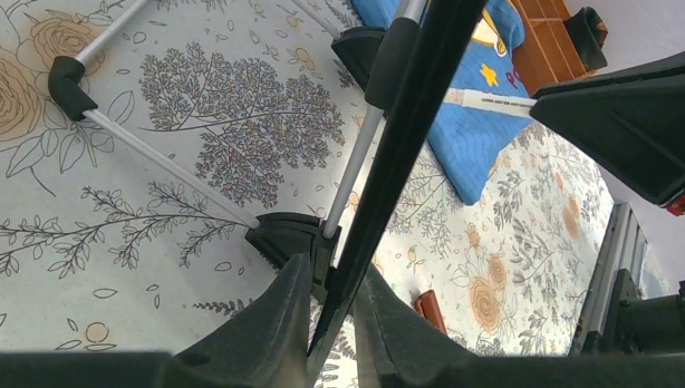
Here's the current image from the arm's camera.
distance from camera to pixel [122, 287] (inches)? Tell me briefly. Depth: 7.0 inches.
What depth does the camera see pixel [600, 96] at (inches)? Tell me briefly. Close to 9.6 inches.
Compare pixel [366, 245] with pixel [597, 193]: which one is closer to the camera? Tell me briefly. Pixel [366, 245] is closer.
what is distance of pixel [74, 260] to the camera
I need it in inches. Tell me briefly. About 6.6 inches.
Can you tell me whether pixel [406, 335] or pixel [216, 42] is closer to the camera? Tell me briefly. It looks like pixel [406, 335] is nearer.
